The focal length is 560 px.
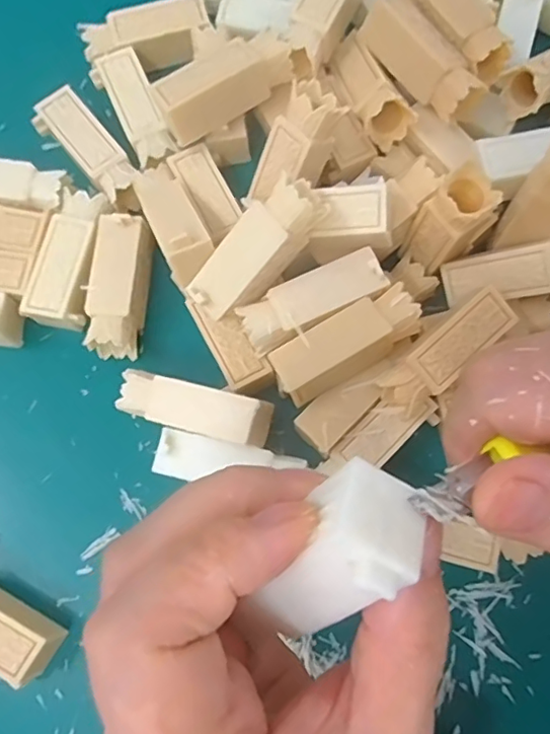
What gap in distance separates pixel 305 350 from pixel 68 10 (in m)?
0.239

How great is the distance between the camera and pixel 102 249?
0.265 m

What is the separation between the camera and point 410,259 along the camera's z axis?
9.94 inches

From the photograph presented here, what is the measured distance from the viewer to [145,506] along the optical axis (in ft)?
0.823

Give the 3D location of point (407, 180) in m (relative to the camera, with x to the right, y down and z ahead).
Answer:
(0.057, -0.078, 0.240)

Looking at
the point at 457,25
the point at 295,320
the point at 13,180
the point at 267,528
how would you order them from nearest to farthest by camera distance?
the point at 267,528, the point at 295,320, the point at 457,25, the point at 13,180

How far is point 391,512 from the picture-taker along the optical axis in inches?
4.14

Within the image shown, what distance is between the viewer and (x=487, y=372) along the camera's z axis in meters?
0.129

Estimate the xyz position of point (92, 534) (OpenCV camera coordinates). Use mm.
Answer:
(-77, 73, 250)

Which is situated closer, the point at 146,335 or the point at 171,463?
the point at 171,463

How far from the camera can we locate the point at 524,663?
214mm

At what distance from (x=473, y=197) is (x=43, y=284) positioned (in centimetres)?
18.6

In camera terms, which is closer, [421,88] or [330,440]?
[330,440]

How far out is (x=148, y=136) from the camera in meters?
0.279

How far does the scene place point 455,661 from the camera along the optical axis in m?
0.219

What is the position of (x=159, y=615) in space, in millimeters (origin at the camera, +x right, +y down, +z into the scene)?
(-18, 41, 92)

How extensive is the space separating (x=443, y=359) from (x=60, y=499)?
176 mm

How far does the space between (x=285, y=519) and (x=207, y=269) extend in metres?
0.148

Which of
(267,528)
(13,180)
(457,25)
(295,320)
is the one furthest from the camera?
(13,180)

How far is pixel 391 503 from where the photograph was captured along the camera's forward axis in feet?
0.349

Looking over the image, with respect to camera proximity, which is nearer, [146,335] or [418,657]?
[418,657]

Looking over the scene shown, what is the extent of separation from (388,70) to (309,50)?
3.7 cm

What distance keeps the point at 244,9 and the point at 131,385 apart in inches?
7.62
